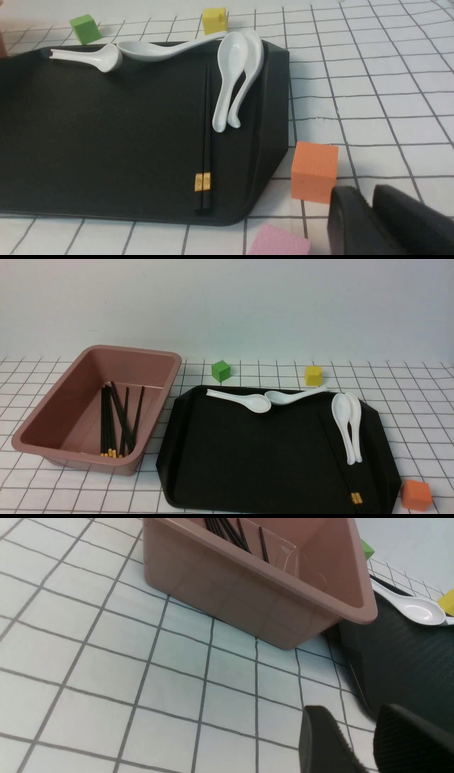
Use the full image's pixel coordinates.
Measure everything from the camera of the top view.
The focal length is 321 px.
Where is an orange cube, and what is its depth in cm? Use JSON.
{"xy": [314, 170], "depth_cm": 26.1}
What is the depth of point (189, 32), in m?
0.541
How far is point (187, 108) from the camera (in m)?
0.391
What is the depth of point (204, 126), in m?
0.365
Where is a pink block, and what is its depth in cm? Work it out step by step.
Location: (276, 245)
Edge pixels: (254, 239), (307, 239)
Apparent size = 307 - 254 = 53 px
Physical size ≈ 3.6 cm
Depth = focal length · physical size / apparent size = 321 · 3.6 / 53 = 21.8 cm
